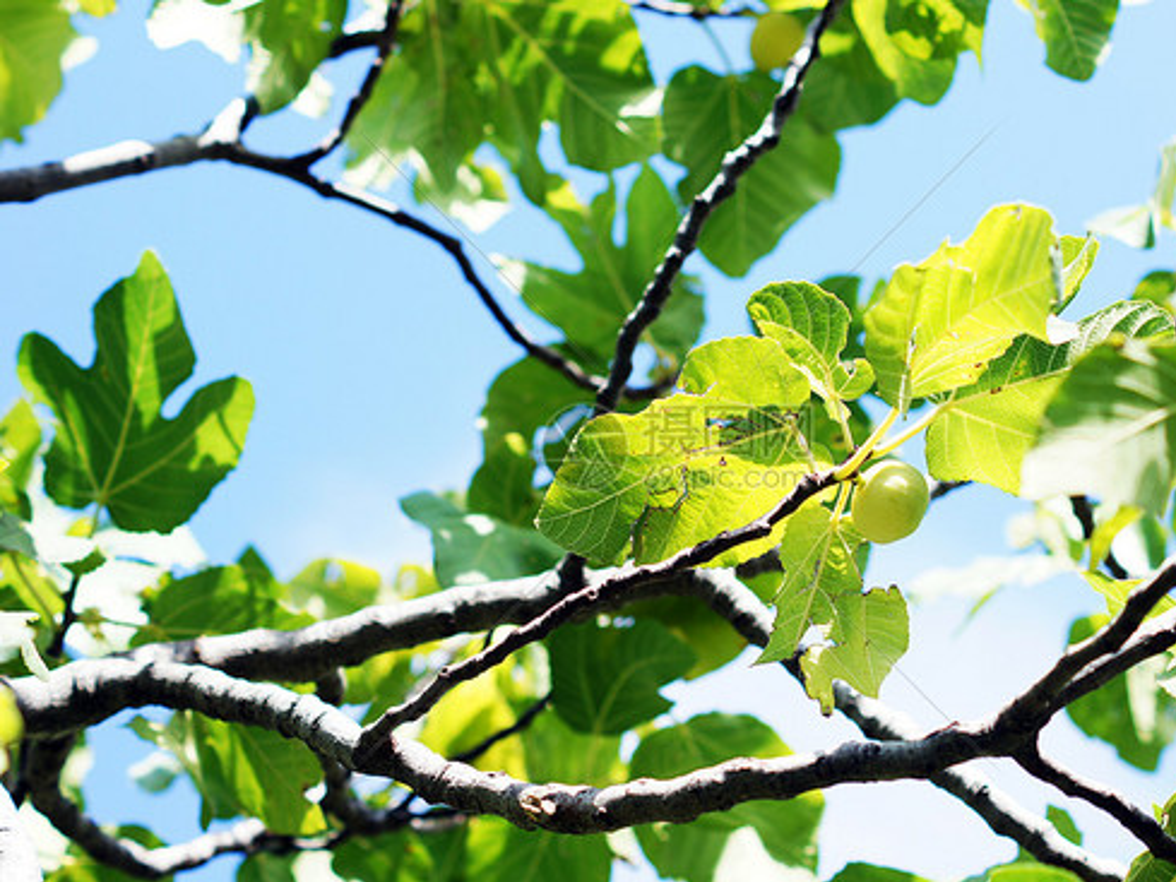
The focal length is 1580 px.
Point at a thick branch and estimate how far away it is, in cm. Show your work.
Position in the image: (453, 775)
Edge pixels: (20, 702), (987, 753)
Apparent size = √((987 - 20)² + (753 - 702)²) = 968 px
True size ≈ 40.1 cm
Depth = focal length × true size / apparent size = 1580 × 40.1 / 968 = 65.5 cm
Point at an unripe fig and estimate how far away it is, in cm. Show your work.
Position in the image: (891, 501)
Edge pixels: (869, 539), (912, 467)
Apparent size = √((912 - 869)² + (539 - 467)²) = 84 px
True size ≈ 3.4 cm
Depth = focal length × true size / apparent size = 1580 × 3.4 / 84 = 64.0 cm
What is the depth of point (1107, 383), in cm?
51.8
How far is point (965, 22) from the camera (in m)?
1.085
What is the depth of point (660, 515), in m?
0.689
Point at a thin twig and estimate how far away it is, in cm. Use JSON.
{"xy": [905, 729], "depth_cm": 79.6}
